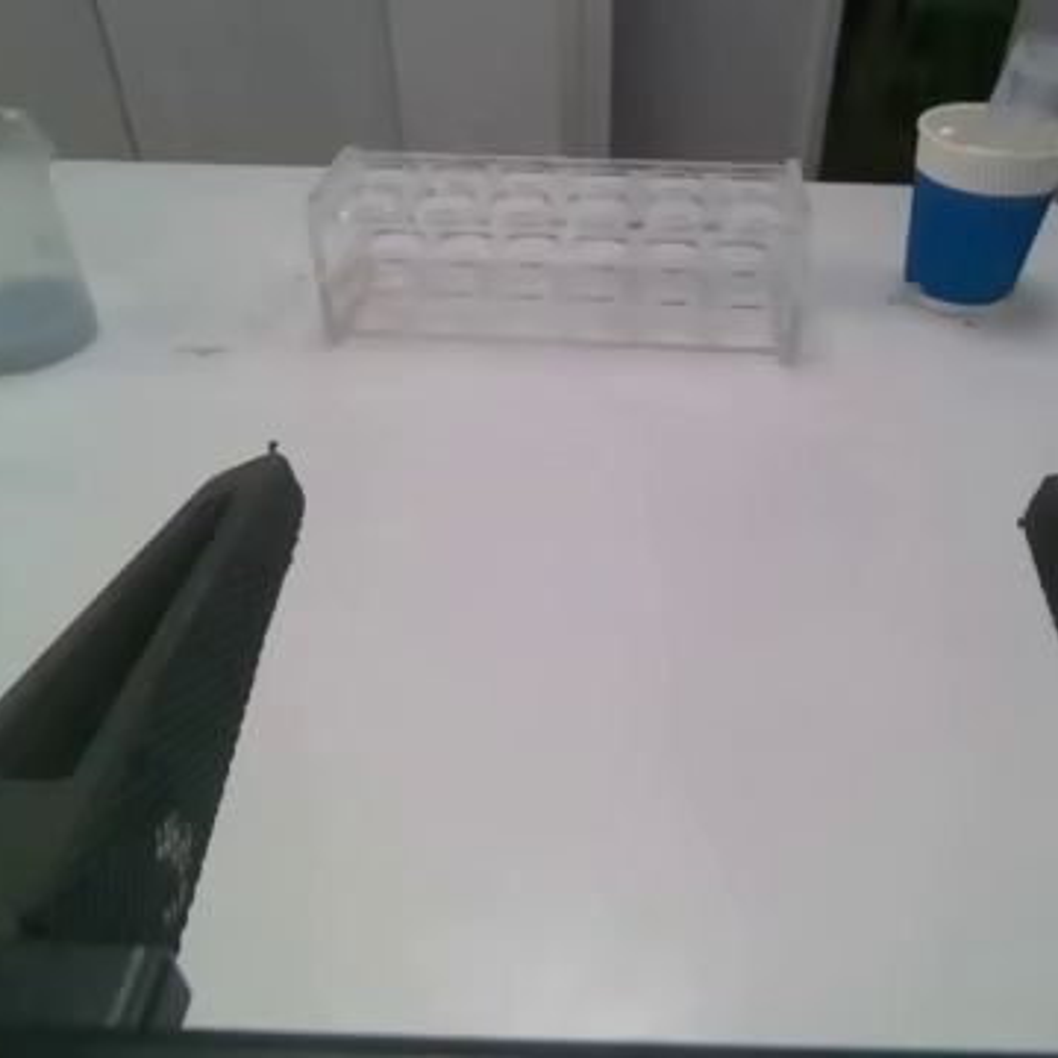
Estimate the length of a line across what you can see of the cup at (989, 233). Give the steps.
Real span: about 8.6 cm
Edge pixels: (983, 307), (998, 140)
Span in pixels = sqrt((998 - 983)^2 + (307 - 140)^2) = 168 px
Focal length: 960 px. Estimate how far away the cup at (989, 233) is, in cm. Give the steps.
Depth = focal length * real span / span in pixels = 960 * 8.6 / 168 = 49.1 cm
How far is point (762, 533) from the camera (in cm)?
37.2
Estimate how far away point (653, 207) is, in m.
0.443
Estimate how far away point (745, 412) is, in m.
0.436
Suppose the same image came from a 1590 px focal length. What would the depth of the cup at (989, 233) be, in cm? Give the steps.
Depth = focal length * real span / span in pixels = 1590 * 8.6 / 168 = 81.4 cm
